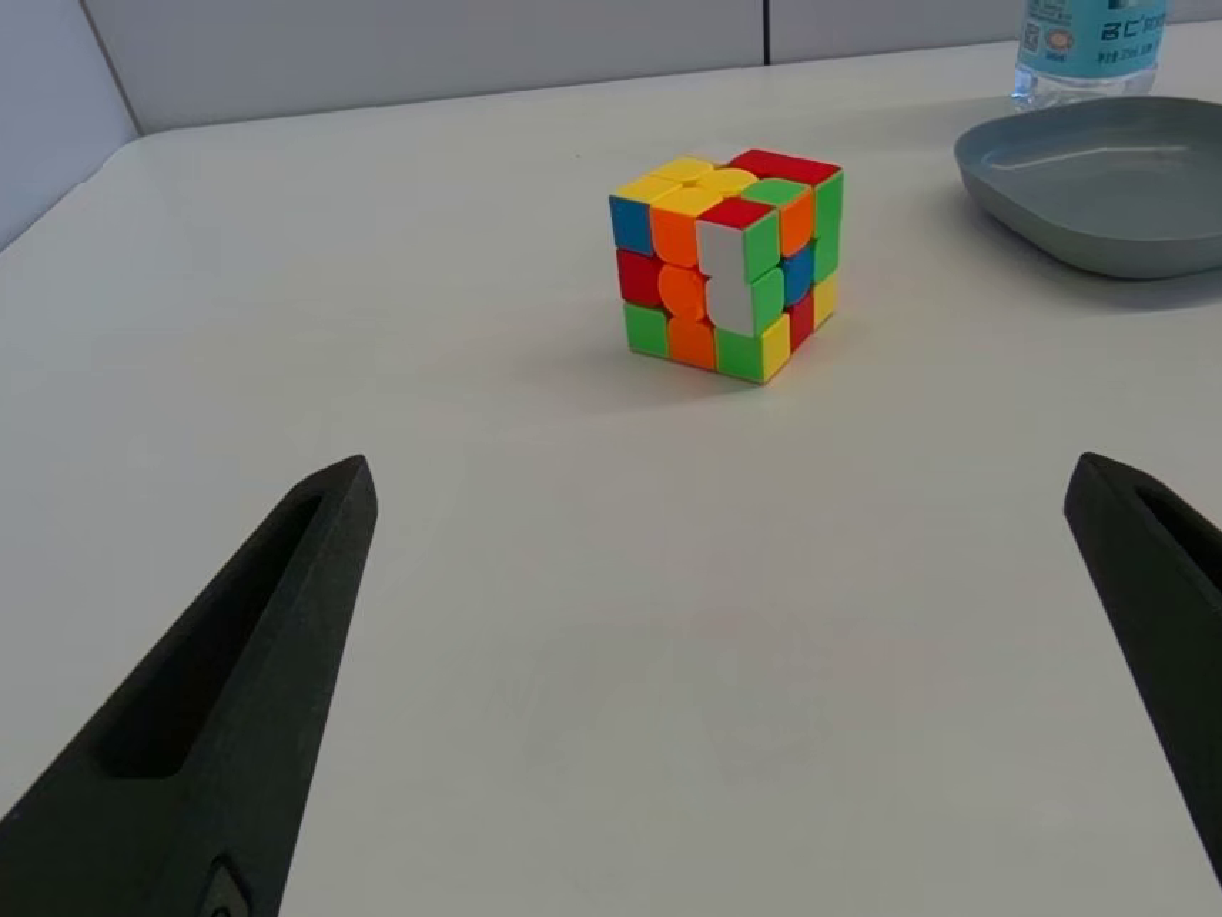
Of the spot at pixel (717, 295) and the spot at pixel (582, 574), the spot at pixel (717, 295) is higher.
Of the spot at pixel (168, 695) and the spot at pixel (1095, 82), the spot at pixel (1095, 82) is lower.
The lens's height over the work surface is 0.173 meters.
